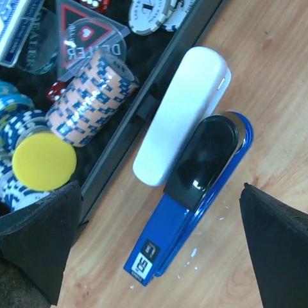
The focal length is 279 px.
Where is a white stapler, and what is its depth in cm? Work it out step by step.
Position in the image: (182, 115)
Opposite edges: (149, 185), (215, 51)
Size in the image = √((215 − 149)² + (185 − 51)²) = 149 px
Physical size ≈ 10.2 cm
Depth = focal length × physical size ÷ size in the image = 279 × 10.2 ÷ 149 = 19.1 cm
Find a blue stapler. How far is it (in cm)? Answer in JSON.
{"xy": [195, 174], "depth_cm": 17.3}
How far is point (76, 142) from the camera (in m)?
0.212
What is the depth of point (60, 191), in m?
0.123
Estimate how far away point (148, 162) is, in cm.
20.1
